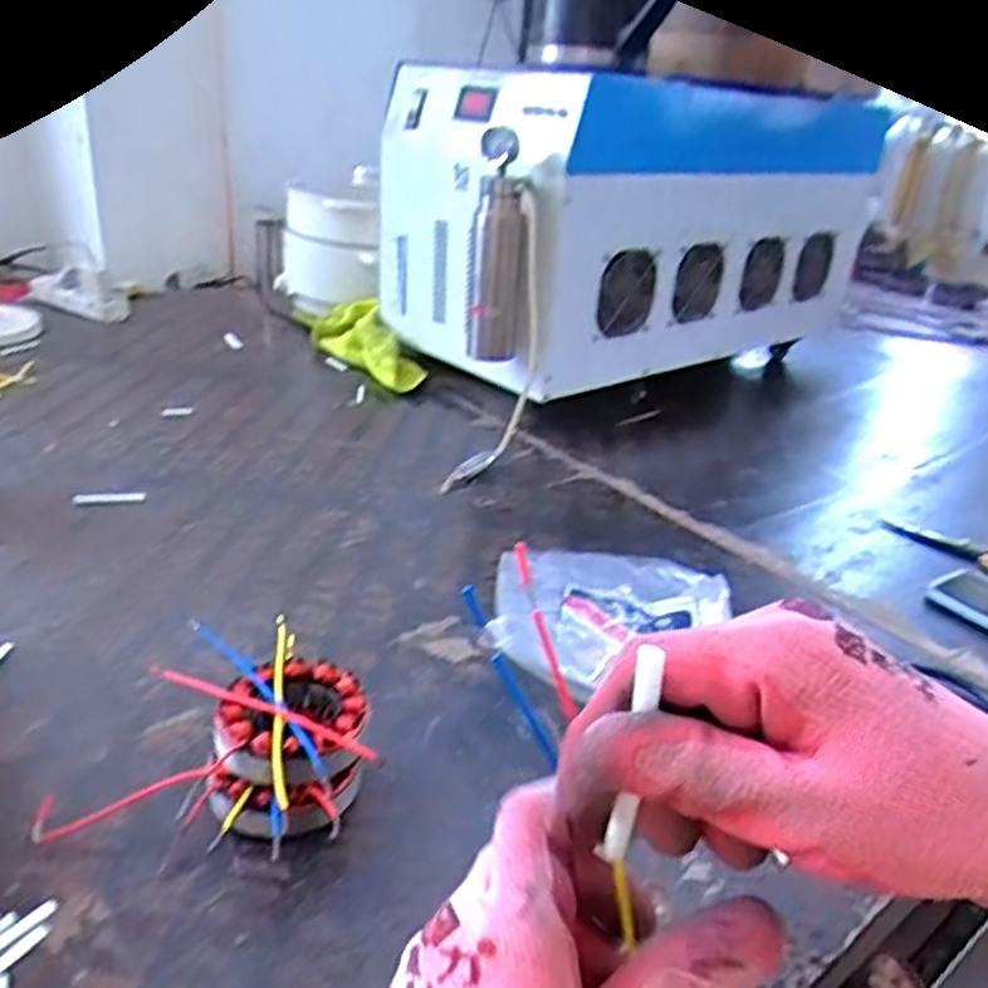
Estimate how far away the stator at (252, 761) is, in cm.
48.8
